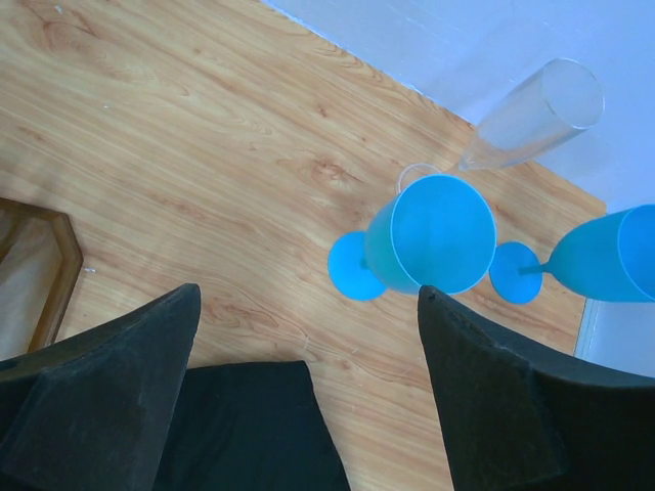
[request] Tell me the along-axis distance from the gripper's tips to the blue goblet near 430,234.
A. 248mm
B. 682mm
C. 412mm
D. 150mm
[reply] D. 150mm
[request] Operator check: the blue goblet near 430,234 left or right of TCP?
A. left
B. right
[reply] B. right
